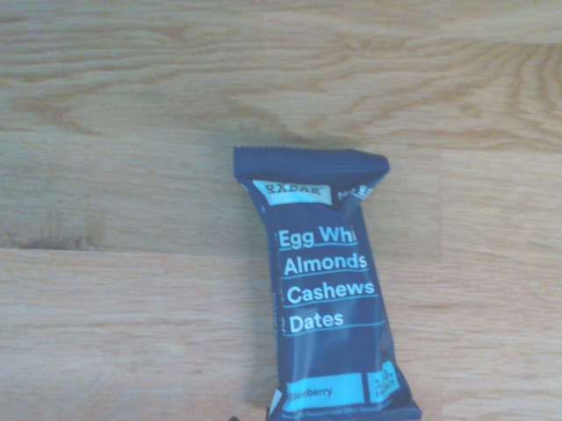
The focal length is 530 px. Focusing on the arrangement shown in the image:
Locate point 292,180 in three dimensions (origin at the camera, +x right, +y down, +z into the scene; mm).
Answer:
(4, -10, 217)

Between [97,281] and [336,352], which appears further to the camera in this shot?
[97,281]

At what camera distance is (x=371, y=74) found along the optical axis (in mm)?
240

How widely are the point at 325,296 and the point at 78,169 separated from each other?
0.119 metres

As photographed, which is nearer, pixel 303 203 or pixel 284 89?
pixel 303 203

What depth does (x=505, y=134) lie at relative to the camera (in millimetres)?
239

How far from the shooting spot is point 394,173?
236 millimetres

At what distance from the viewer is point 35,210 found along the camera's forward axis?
0.230 m

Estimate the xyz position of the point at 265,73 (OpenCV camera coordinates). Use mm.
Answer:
(-7, -59, 238)

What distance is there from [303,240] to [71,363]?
111mm

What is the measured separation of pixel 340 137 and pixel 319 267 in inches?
2.45

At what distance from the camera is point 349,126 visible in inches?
9.36

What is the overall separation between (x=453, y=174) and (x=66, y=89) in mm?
174

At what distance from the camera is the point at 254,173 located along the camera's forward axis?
21.8 cm

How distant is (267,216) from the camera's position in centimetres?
21.3

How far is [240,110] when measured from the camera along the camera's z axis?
23.7 cm

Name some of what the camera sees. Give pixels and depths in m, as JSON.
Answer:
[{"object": "protein bar", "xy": [327, 289], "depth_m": 0.209}]
